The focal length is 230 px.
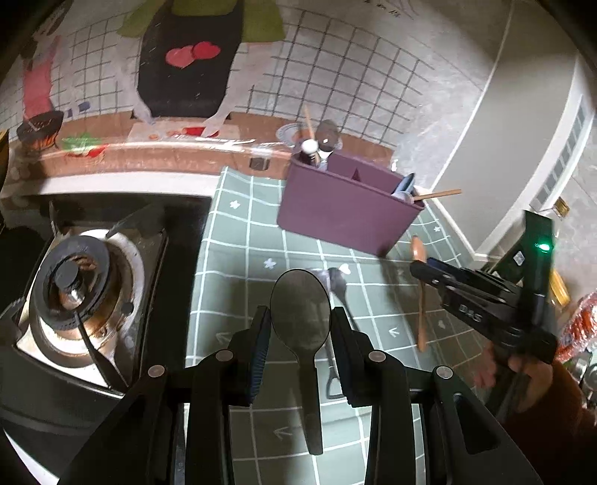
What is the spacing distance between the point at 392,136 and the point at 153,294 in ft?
1.474

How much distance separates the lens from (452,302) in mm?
153

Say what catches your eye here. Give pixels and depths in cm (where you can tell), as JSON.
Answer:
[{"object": "dark grey spoon", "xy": [301, 310], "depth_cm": 12.2}, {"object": "caddy", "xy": [347, 213], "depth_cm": 29.2}, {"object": "gas stove", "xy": [78, 276]}, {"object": "green checked mat", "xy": [242, 239], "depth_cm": 28.9}, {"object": "brown ledge", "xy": [167, 153], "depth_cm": 32.3}, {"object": "wooden spoon", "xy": [422, 320], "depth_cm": 26.9}]

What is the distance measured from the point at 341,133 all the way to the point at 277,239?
0.728 ft

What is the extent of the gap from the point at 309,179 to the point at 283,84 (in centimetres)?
17.7

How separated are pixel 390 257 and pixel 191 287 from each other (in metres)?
0.292

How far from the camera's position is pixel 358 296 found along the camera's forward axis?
0.918ft

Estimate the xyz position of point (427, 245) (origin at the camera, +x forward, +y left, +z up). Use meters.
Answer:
(0.400, -0.250, 0.013)

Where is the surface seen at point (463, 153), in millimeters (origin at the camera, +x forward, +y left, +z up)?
(366, -352, 212)

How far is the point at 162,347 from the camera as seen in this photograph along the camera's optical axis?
0.564 ft

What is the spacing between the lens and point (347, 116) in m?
0.334

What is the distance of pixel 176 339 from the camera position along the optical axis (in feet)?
0.597

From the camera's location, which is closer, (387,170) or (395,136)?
(387,170)

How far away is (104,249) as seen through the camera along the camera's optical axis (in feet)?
0.583

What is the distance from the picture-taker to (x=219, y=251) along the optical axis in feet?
0.856

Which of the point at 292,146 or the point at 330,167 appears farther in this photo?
the point at 292,146

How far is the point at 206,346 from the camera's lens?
0.611 feet

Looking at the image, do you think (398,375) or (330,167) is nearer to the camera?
(398,375)
